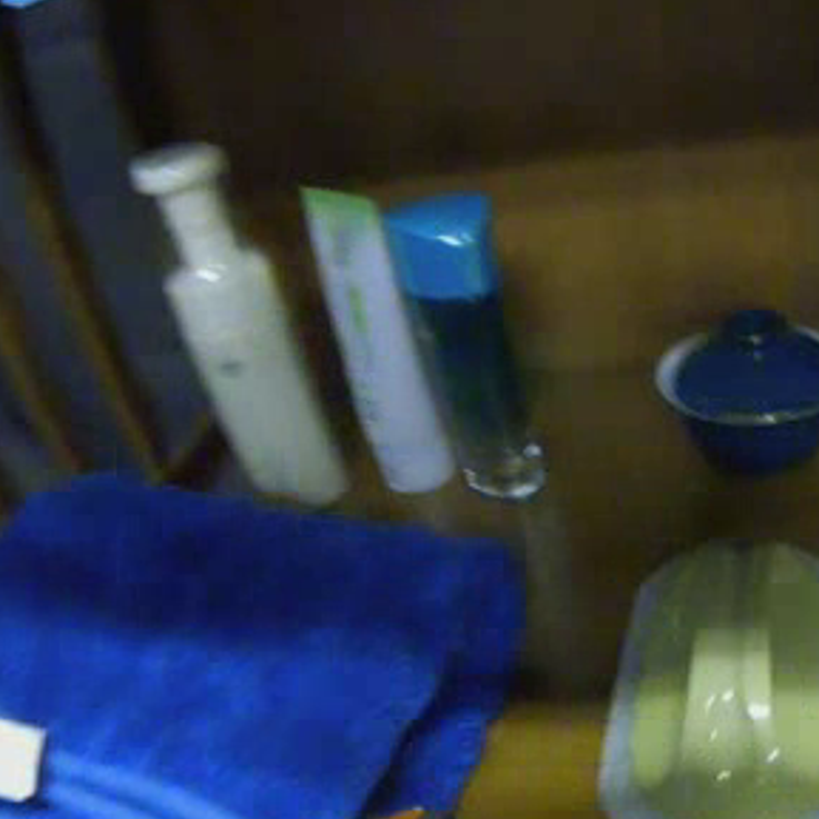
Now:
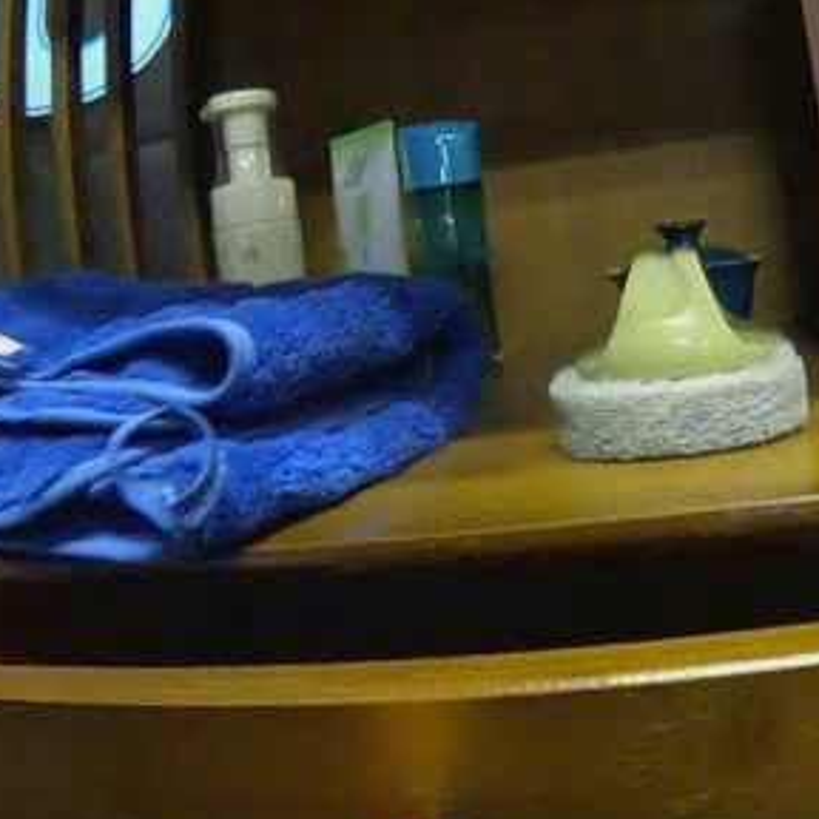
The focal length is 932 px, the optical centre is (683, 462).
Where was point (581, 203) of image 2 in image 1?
[625, 210]
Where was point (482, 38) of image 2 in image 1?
out of view
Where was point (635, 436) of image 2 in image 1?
out of view
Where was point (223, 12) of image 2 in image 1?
out of view
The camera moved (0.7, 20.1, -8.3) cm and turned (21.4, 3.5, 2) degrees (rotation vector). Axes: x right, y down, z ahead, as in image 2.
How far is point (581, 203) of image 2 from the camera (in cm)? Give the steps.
In image 1: (625, 210)
Lens distortion: too large to triangulate
Estimated depth ~ 51.4 cm
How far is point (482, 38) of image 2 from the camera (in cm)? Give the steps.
In image 1: out of view, so can't triangulate
Estimated depth ~ 48.5 cm
